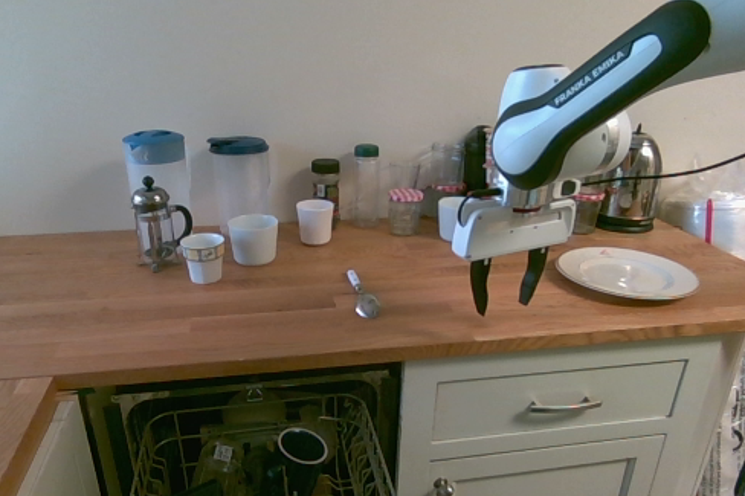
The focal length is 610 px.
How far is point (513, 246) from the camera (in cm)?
87.3
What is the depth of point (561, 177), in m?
0.704
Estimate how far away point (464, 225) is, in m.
0.831
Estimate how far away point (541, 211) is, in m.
0.869
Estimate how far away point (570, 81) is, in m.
0.632
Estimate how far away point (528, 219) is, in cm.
86.9
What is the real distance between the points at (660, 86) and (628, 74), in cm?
3.2
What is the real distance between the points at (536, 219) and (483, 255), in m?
0.099
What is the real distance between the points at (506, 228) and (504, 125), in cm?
19.3
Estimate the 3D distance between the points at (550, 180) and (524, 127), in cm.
6.9
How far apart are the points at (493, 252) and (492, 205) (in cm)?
6.7
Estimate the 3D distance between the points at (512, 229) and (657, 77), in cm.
31.5
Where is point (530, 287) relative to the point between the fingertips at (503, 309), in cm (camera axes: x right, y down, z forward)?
4.0, -3.3, -0.5
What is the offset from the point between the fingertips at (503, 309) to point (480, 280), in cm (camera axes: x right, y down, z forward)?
-4.9, -4.3, -5.5
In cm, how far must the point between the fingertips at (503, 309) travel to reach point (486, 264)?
10.1
